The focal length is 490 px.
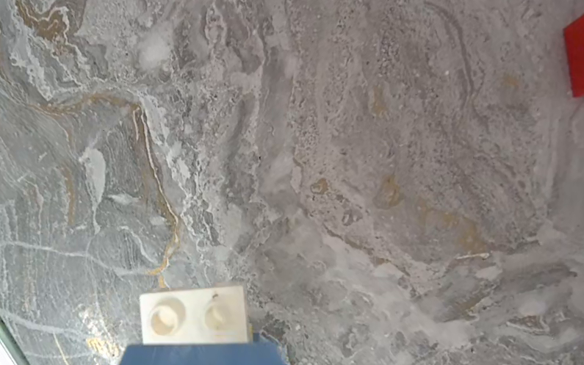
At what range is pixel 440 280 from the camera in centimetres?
26.0

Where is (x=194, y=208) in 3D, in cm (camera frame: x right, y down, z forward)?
(-5.3, 1.4, 25.8)

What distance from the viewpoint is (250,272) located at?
0.838ft

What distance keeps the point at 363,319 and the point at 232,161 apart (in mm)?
102

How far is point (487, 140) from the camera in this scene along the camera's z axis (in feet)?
0.882

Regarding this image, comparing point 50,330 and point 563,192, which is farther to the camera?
point 563,192

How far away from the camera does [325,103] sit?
26.8 centimetres

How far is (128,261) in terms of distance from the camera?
25.3 centimetres

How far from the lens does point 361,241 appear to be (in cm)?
26.0

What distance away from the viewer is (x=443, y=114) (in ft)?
0.885

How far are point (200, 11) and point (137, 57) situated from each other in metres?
0.040

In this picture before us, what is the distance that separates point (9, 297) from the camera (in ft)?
0.815

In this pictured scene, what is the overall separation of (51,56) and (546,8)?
25.2cm

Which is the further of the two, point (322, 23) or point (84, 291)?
point (322, 23)

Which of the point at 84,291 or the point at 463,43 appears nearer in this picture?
the point at 84,291

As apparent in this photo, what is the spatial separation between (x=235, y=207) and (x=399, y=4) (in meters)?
0.125

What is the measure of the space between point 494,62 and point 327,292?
133 mm

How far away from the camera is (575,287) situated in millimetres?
262

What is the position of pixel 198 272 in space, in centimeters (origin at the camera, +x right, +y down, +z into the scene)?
(-5.1, 4.5, 25.4)

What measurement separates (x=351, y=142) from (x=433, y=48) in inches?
2.28

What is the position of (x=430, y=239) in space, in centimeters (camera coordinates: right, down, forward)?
(6.7, 2.9, 26.2)
